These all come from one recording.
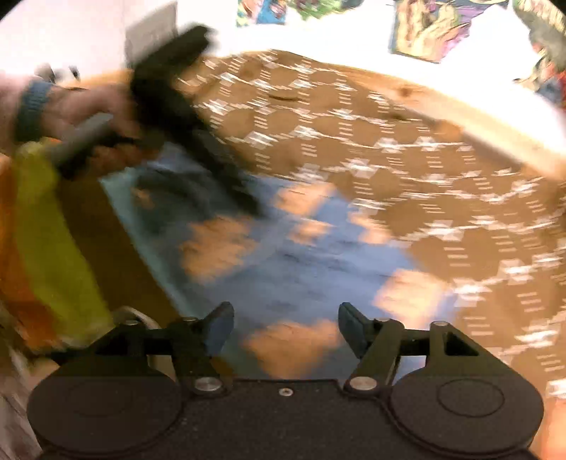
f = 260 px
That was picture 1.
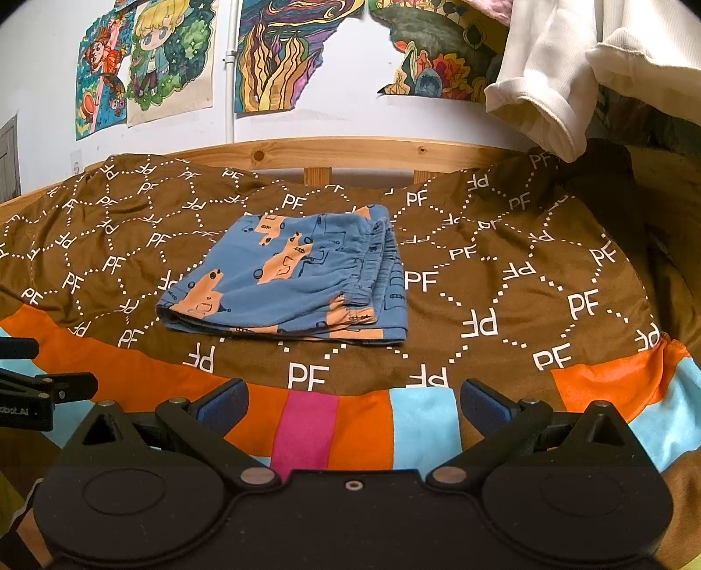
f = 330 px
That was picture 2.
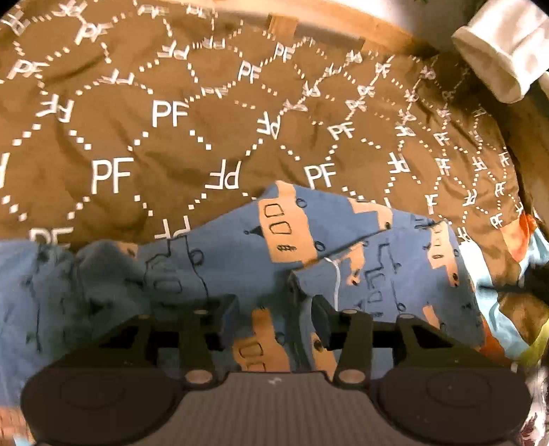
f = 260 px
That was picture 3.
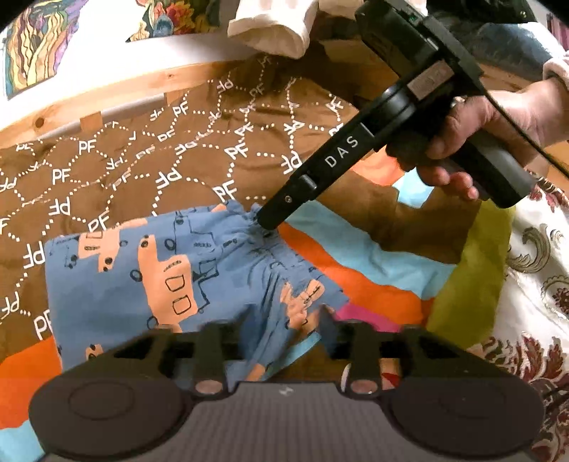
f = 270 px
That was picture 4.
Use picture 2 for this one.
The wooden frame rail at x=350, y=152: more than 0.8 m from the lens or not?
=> No.
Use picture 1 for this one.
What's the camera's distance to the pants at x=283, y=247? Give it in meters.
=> 0.279
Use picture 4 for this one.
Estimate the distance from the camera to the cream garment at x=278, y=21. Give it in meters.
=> 0.278
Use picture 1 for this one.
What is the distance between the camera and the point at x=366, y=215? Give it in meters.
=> 0.309
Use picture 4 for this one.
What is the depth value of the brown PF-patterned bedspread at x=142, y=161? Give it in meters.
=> 0.313
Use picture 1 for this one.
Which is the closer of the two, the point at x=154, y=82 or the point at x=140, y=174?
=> point at x=154, y=82
